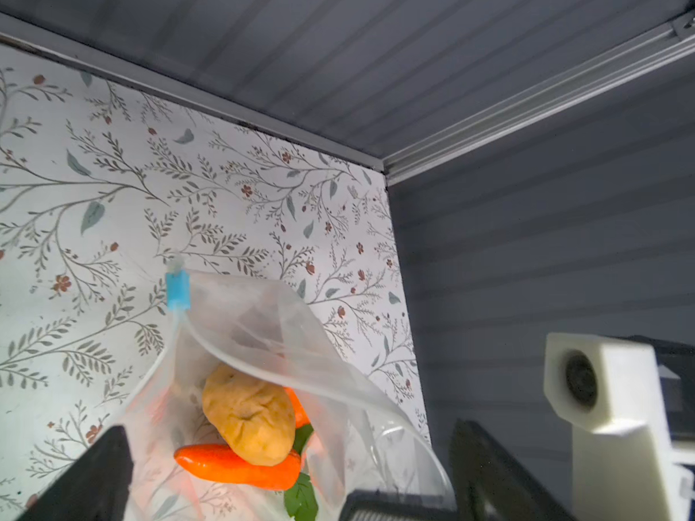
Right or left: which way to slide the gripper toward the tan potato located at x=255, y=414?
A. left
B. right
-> A
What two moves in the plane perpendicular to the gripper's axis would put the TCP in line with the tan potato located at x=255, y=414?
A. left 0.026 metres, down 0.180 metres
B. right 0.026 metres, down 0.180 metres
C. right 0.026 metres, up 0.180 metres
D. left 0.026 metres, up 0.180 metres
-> A
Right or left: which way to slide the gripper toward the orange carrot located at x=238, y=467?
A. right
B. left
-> B
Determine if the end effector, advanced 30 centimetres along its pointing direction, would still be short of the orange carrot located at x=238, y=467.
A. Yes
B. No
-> B
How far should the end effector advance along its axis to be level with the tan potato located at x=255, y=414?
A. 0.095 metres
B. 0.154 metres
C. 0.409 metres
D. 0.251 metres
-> B
